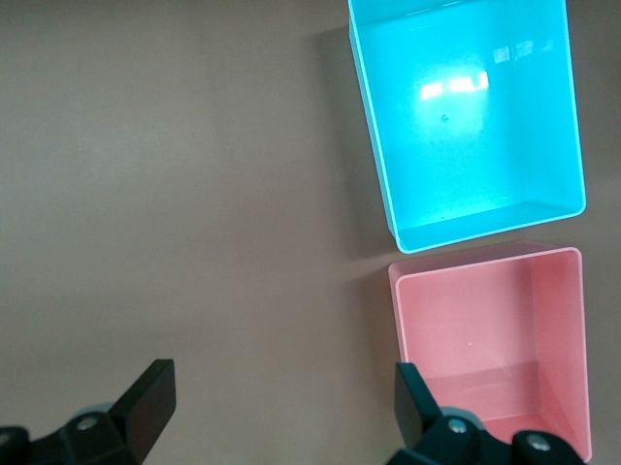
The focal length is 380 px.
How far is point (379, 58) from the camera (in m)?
0.529
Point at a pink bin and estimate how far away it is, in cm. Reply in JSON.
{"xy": [490, 317], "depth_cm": 59.4}
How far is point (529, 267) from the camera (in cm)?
58.0
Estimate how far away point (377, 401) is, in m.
0.617
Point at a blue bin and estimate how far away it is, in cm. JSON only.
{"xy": [467, 79], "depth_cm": 53.4}
